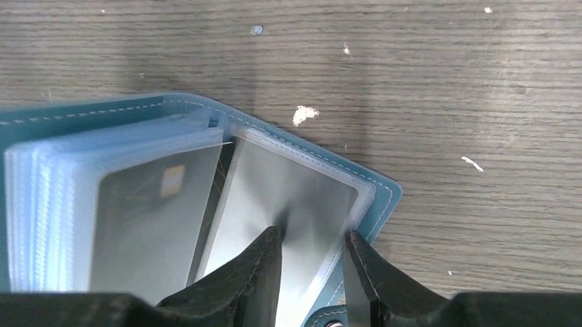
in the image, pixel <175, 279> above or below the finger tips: below
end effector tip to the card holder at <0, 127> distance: 10.3 cm
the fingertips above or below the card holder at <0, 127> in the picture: below
